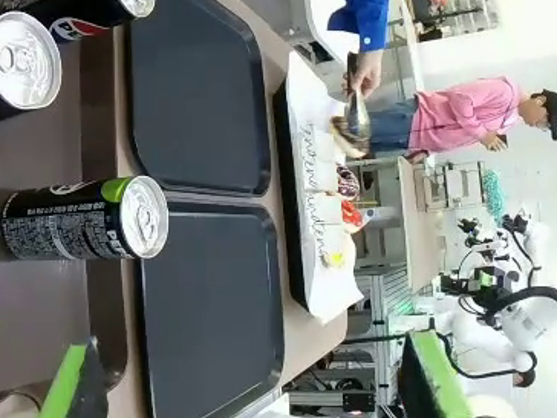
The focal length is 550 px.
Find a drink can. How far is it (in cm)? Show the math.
Position in the image: (110, 218)
Edge pixels: (83, 184), (84, 257)
Span in the image = sqrt((84 - 83)**2 + (257 - 184)**2) = 73 px
Actual span ~ 4.7 cm
Depth = focal length * actual span / span in the image = 550 * 4.7 / 73 = 35.4 cm
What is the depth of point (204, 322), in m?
0.62
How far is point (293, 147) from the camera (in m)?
0.93
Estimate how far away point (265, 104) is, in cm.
86.7
